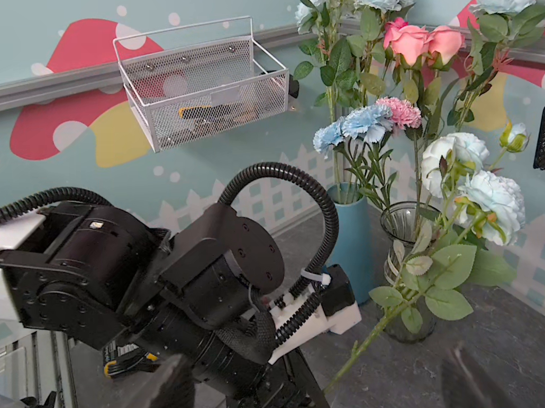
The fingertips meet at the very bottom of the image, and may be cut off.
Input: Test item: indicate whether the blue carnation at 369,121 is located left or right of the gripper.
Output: My answer: right.
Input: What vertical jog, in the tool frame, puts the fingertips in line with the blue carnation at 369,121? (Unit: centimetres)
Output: You'd move 5.7 centimeters down.
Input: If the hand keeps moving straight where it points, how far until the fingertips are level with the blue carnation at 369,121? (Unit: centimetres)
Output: Looks like 39.6 centimeters.
